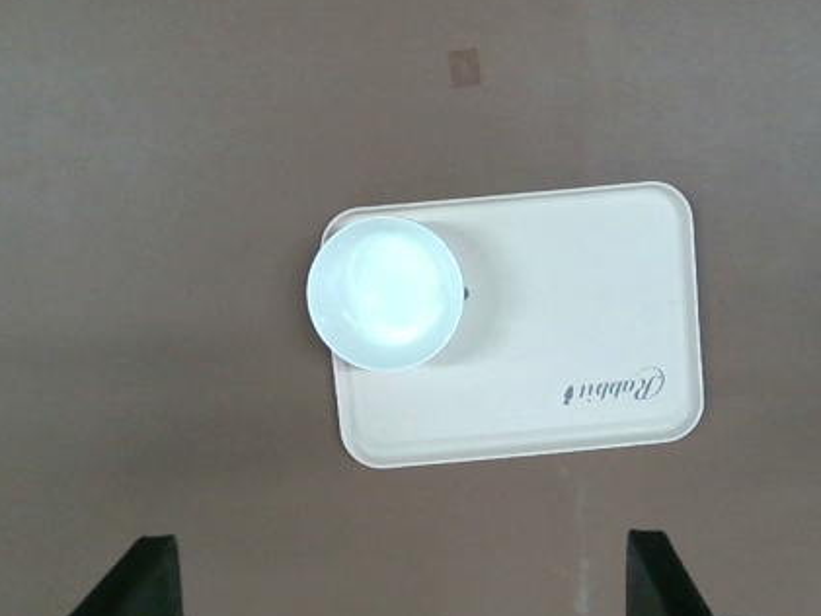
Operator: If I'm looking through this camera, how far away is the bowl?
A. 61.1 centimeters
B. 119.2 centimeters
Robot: A
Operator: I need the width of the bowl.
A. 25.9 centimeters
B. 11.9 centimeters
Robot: B
